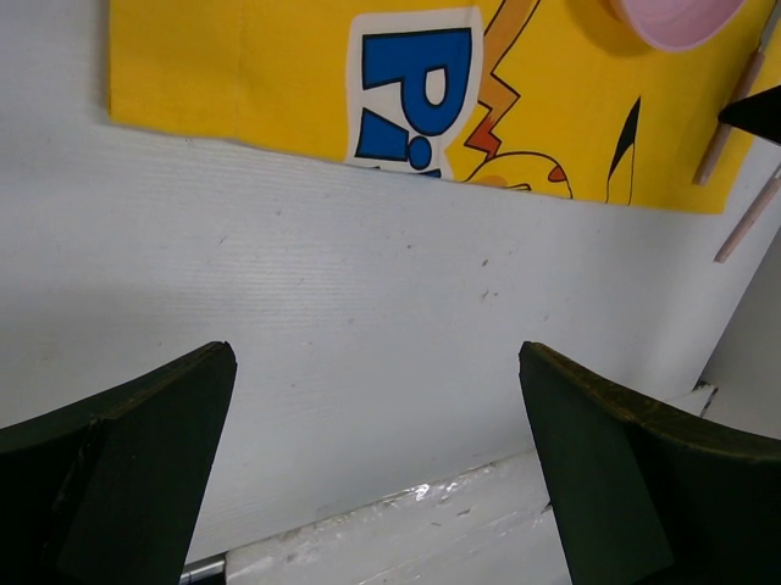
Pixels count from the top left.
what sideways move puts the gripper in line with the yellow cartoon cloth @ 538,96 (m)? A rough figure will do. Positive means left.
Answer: -0.09
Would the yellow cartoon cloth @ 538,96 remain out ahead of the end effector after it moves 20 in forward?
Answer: Nope.
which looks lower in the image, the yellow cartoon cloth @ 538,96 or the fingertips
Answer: The fingertips.
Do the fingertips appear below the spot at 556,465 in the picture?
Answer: Nope.
